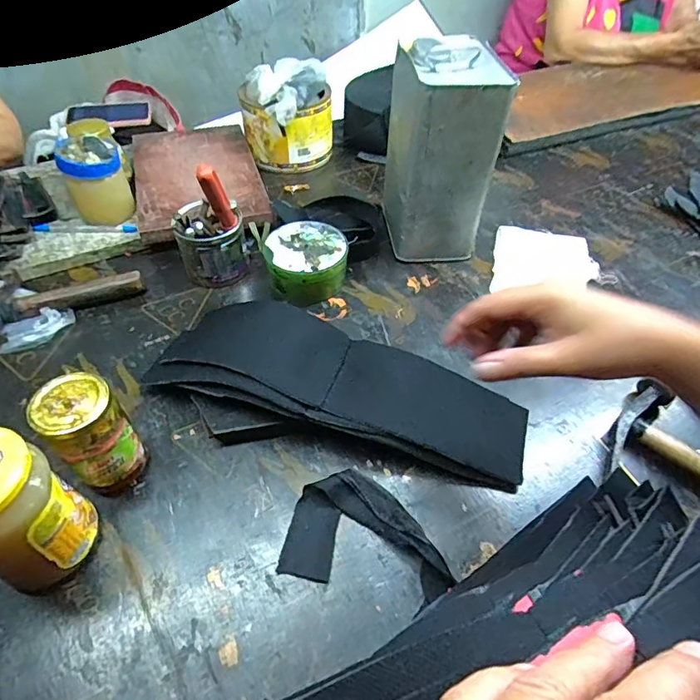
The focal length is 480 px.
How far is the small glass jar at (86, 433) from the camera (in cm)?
42.1
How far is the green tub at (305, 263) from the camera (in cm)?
62.6
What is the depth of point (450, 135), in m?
0.571
